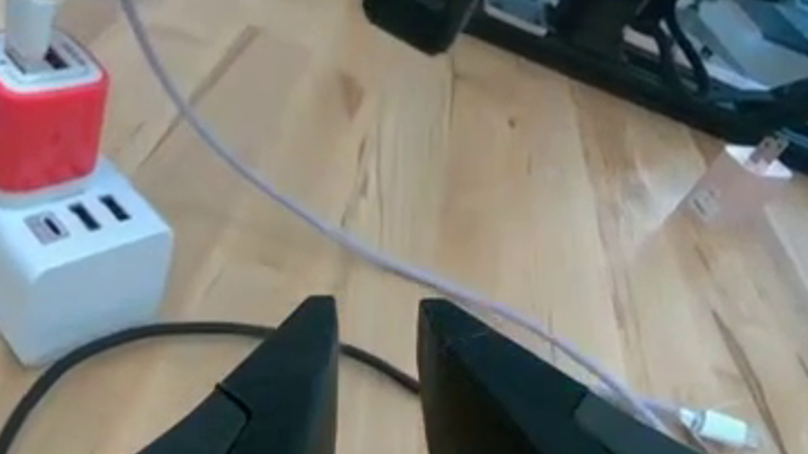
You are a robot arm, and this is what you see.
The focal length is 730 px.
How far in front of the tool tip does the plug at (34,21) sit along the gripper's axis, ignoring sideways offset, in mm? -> 94 millimetres.
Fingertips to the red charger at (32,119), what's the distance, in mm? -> 125 millimetres.
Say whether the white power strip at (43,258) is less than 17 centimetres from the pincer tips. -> Yes.
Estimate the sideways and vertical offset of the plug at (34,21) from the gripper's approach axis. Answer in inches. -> Left by 3.3 inches and up by 1.5 inches.
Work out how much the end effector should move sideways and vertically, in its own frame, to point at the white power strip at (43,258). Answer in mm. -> Left by 83 millimetres and down by 22 millimetres.
